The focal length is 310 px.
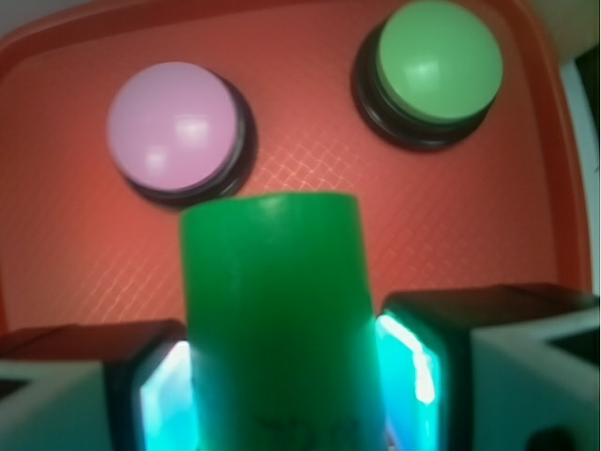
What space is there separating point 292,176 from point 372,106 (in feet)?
0.209

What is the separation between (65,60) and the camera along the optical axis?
200 millimetres

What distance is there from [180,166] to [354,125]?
11.0 centimetres

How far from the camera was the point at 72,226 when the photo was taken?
19.7cm

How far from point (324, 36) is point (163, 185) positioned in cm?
14.2

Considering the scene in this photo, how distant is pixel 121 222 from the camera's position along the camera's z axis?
0.645ft

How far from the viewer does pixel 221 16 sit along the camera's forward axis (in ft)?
0.655

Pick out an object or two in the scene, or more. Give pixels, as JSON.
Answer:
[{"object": "block", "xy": [277, 318]}]

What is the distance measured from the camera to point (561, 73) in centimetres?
18.5

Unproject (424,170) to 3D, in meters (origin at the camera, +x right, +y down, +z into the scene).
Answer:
(0.089, -0.038, 0.196)

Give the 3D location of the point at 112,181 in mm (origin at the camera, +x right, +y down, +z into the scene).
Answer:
(-113, -31, 197)

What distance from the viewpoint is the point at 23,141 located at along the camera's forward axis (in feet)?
0.650

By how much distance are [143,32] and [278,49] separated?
3.67 inches

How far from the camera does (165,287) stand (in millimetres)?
195

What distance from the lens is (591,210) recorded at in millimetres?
199
